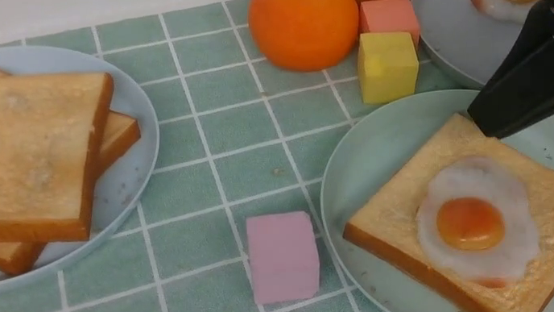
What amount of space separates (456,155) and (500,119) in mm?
49

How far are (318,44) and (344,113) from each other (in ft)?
0.165

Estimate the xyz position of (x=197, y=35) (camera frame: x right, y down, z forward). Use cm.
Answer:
(-6.0, -9.2, 56.4)

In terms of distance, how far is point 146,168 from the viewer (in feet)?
1.517

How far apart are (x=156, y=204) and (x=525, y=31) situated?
23.8cm

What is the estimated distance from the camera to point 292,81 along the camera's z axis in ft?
1.729

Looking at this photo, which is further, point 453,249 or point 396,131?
point 396,131

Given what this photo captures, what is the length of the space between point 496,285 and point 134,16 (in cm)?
34.7

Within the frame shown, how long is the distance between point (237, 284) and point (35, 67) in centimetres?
21.2

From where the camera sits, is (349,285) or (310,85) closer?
(349,285)

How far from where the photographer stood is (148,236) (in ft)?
1.431

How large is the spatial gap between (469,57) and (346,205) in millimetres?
174

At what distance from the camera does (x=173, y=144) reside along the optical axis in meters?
0.485

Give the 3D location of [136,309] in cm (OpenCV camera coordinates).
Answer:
(-7.5, 8.3, 40.4)

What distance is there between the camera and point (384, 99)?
0.499 meters

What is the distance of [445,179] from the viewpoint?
0.418 metres

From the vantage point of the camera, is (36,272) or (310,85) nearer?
(36,272)

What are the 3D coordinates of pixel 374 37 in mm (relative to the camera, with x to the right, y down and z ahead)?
(66, -81, 494)

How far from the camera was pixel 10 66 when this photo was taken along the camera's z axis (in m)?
0.505

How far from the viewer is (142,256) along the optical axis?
1.400 ft

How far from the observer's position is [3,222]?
40.2cm
